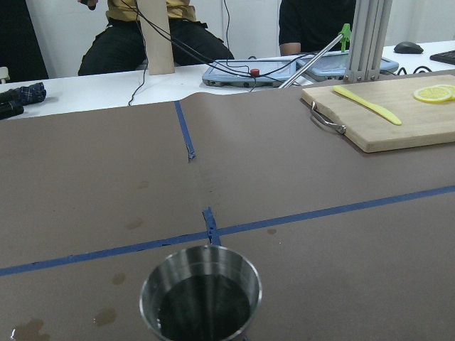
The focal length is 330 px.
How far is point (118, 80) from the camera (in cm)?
116.5
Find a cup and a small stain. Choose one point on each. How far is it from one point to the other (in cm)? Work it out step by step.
Cup: at (201, 295), depth: about 15.2 cm
Small stain: at (106, 315), depth: about 25.5 cm
Offset in the image plane: about 9.8 cm
Depth offset = 25.5 - 15.2 = 10.3 cm
Total distance = sqrt(offset in the image plane^2 + depth offset^2) = sqrt(9.8^2 + 10.3^2) = 14.2 cm
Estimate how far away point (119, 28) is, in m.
1.449
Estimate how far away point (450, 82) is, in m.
0.634
